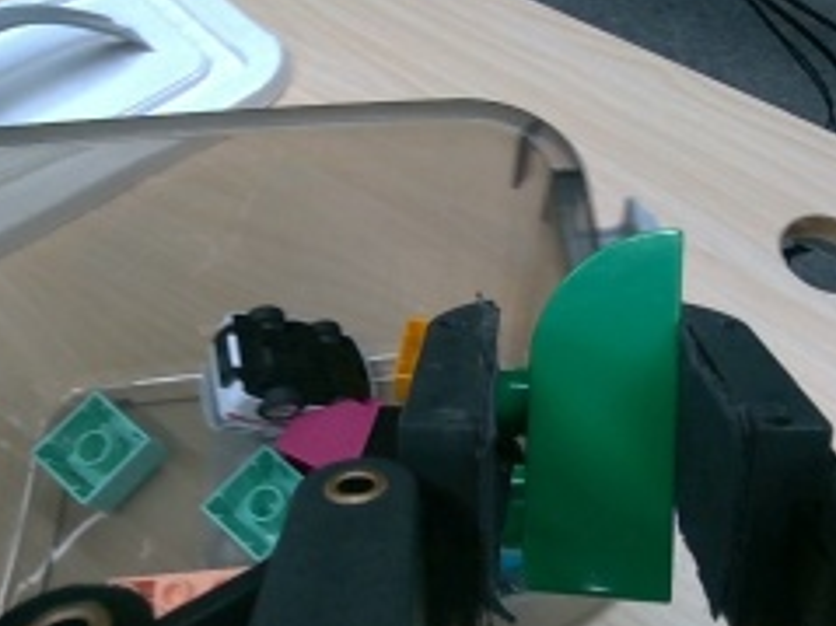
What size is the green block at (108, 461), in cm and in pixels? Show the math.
Physical span: about 3.7 cm
Opposite edges: (67, 420), (133, 487)
Span in pixels = sqrt((133 - 67)^2 + (487 - 420)^2) = 94 px
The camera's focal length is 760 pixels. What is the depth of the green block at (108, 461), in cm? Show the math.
Depth = focal length * physical span / span in pixels = 760 * 3.7 / 94 = 29.9 cm
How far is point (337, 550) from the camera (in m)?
0.062
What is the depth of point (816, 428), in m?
0.074
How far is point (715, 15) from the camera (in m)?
1.499
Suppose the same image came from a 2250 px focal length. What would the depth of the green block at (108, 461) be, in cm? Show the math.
Depth = focal length * physical span / span in pixels = 2250 * 3.7 / 94 = 88.6 cm
